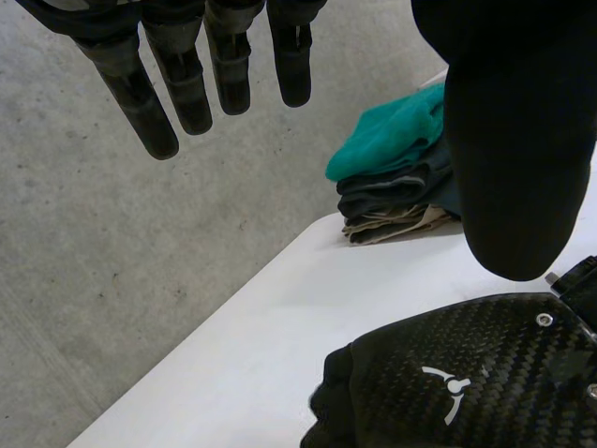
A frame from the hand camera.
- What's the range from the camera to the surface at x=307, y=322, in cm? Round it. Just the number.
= 50
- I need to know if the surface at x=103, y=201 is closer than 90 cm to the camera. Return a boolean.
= True
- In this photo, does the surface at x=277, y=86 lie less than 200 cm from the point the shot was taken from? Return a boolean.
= True
